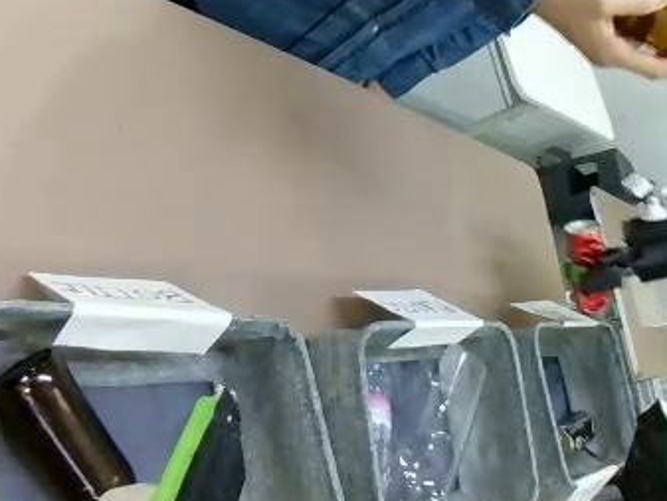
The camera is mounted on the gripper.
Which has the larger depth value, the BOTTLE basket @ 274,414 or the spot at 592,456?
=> The spot at 592,456.
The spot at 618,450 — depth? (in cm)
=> ~110.1 centimetres.
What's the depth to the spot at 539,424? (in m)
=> ~0.930 metres.
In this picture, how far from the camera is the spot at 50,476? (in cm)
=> ~46.9 centimetres.
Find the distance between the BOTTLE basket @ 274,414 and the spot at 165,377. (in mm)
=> ~100 millimetres.
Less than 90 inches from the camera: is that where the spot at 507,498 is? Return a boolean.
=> True
